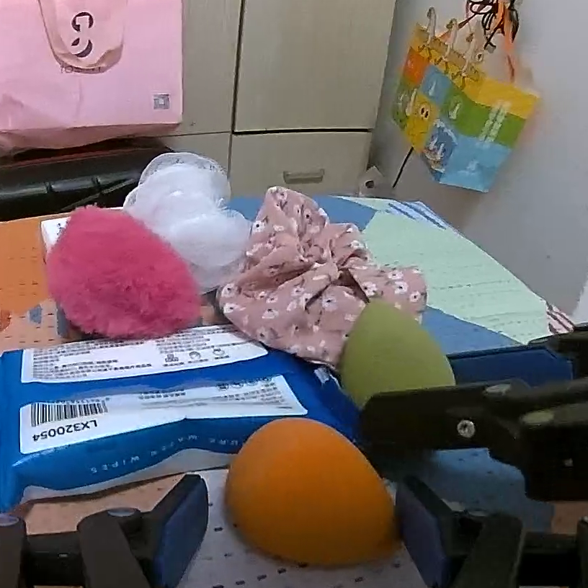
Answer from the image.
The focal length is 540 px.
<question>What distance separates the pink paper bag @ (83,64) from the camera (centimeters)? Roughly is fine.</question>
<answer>69 cm</answer>
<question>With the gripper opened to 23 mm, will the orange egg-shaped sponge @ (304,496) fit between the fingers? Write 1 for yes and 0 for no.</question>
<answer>0</answer>
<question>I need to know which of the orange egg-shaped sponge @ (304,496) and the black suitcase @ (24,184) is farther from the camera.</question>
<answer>the black suitcase</answer>
